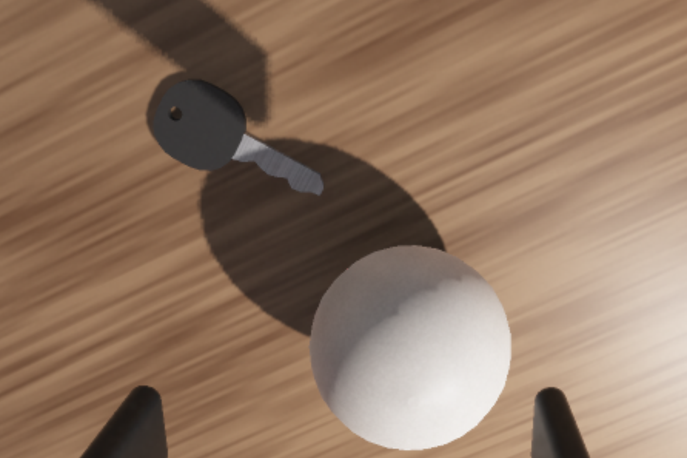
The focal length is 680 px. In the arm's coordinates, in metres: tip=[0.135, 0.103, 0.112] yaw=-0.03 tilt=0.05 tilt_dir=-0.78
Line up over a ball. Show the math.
Ball: at (410, 347)
Where the gripper would land: (355, 355)
Offset right in the image ≈ 0.014 m
Offset up in the image ≈ 0.003 m
Image right, in the arm's axes = (cos(yaw), sin(yaw)) = (cos(-0.03), sin(-0.03)) = (1.000, -0.030)
Image up, in the arm's axes = (-sin(yaw), cos(yaw)) = (0.030, 1.000)
Move = offset right × image right + offset up × image up = 0.014 × (1.000, -0.030) + 0.003 × (0.030, 1.000) = (0.014, 0.003) m
Goal = tip + move = (0.135, 0.103) + (0.014, 0.003) = (0.149, 0.106) m
Distance to move = √(0.014² + 0.003²) = 0.014 m
Lined up before moving (within 0.02 m)? 0.014 < 0.02, so yes
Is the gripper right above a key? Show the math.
Key: at (221, 134)
Where the gripper would land: (355, 355)
Offset right in the image ≈ -0.039 m
Offset up in the image ≈ 0.046 m
Image right, in the arm's axes = (cos(yaw), sin(yaw)) = (cos(-0.03), sin(-0.03)) = (1.000, -0.030)
Image up, in the arm's axes = (-sin(yaw), cos(yaw)) = (0.030, 1.000)
Move = offset right × image right + offset up × image up = -0.039 × (1.000, -0.030) + 0.046 × (0.030, 1.000) = (-0.038, 0.047) m
Goal = tip + move = (0.135, 0.103) + (-0.038, 0.047) = (0.097, 0.150) m
Distance to move = √((-0.038)² + 0.047²) = 0.060 m
Lined up (within 0.02 m)? 0.060 ≥ 0.02, so no
